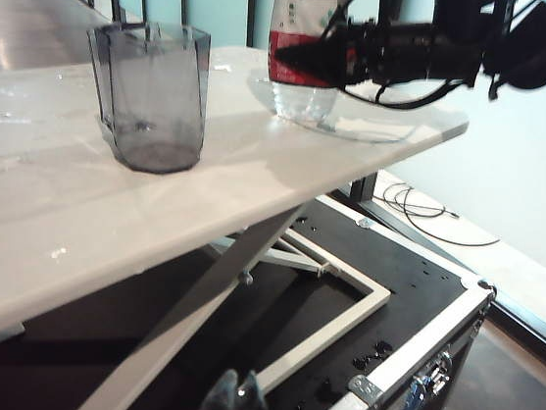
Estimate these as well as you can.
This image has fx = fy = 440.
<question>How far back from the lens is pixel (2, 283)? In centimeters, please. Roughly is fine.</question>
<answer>24</answer>
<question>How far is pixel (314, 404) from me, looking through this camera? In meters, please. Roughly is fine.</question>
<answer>0.55</answer>
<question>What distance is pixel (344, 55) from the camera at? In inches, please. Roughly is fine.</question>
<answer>17</answer>
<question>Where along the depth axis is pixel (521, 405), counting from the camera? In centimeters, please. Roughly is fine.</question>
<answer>106</answer>
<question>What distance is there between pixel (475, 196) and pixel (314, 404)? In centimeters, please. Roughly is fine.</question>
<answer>115</answer>
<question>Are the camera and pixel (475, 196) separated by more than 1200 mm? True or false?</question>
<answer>true</answer>
